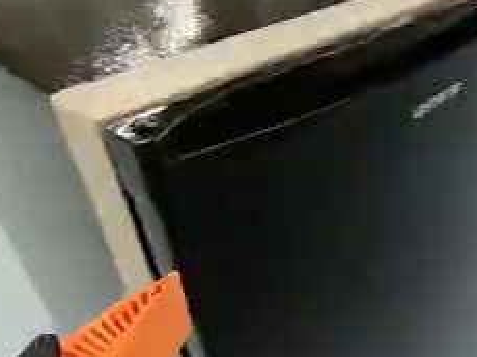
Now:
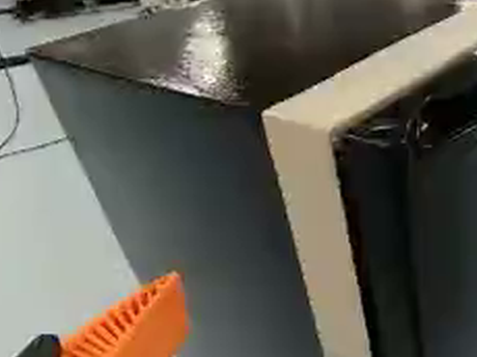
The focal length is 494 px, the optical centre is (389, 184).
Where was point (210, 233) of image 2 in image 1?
[45, 208]
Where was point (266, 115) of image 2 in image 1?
[53, 99]
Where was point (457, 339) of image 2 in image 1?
[267, 335]
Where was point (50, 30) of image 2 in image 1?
out of view
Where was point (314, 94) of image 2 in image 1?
[112, 80]
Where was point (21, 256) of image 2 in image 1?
out of view
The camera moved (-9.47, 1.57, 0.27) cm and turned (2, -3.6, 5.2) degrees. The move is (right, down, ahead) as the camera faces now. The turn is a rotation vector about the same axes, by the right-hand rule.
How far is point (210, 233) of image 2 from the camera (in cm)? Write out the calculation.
Match in image 1: (45, 208)
Lens distortion: small
Without the rotation = (45, 208) rotated by (-2, 3.6, -5.2) degrees = (92, 253)
Parallax in x = 92 − 210 = -118 px
Pixels from centre = 92 − 389 = -297 px
Depth = (focal length × move right − pixels from centre × move ahead) / parallax = (494 × (-9.47) − (-297) × 0.27) / (-118) = (-4678.18 − (-80.19)) / (-118) = -4597.99 / (-118) = 39.0 cm
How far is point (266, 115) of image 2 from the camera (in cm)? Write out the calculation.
Match in image 1: (53, 99)
Lens distortion: small
Without the rotation = (53, 99) rotated by (-2, 3.6, -5.2) degrees = (93, 148)
Parallax in x = 93 − 266 = -173 px
Pixels from centre = 93 − 389 = -296 px
Depth = (focal length × move right − pixels from centre × move ahead) / parallax = (494 × (-9.47) − (-296) × 0.27) / (-173) = (-4678.18 − (-79.92)) / (-173) = -4598.26 / (-173) = 26.6 cm
